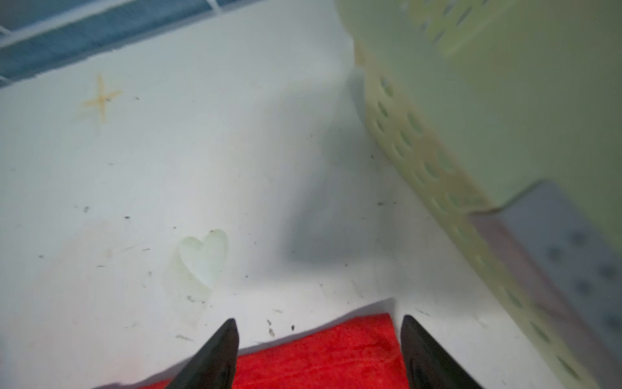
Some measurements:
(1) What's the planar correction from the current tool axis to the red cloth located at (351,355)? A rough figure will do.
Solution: right 0.02 meters, down 0.04 meters
